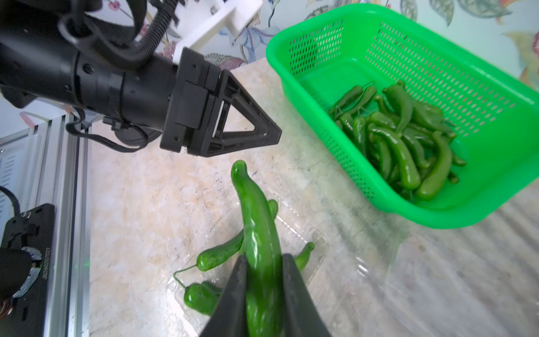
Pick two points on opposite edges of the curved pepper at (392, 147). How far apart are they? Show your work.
Actual size ≈ 8.9 cm
Opposite edges: (380, 127), (417, 186)
Size in pixels = √((417 - 380)² + (186 - 127)²) = 70 px
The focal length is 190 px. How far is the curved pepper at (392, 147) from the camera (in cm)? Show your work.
Distance = focal length × actual size / size in pixels = 190 × 8.9 / 70 = 24.2 cm
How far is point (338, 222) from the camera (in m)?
0.287
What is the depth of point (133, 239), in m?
0.297
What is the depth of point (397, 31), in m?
0.352
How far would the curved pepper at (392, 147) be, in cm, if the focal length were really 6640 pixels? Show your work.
Distance = focal length × actual size / size in pixels = 6640 × 8.9 / 70 = 844.2 cm
